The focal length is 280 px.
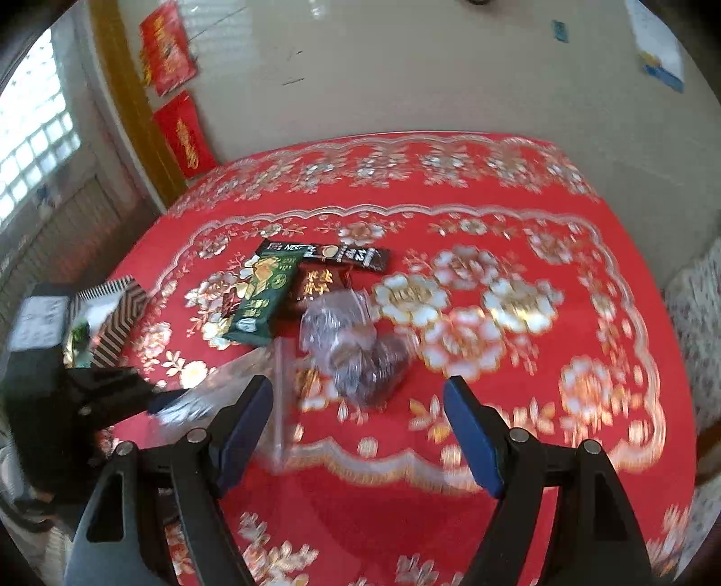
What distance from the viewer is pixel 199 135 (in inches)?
21.42

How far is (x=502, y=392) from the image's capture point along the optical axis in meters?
0.156

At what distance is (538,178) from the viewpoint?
30.6 centimetres

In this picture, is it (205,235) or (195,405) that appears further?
(205,235)

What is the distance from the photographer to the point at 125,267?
38.7 centimetres

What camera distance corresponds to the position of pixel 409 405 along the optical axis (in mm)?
166

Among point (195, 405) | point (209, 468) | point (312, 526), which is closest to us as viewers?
point (209, 468)

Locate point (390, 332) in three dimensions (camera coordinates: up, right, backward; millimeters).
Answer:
(-21, 24, -202)

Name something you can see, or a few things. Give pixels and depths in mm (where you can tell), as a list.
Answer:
- long dark coffee stick pack (343, 257): 251 mm
- striped box (113, 316)

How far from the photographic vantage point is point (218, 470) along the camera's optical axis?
6.1 cm

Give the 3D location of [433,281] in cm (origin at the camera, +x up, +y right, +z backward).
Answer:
(1.8, 6.3, -22.5)

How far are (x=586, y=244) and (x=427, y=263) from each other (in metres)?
0.185

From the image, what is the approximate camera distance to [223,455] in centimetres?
6.6

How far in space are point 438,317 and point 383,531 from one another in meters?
0.153

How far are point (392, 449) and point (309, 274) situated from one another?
0.143 m

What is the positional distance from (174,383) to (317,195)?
0.960 ft

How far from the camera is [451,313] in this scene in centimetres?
20.2
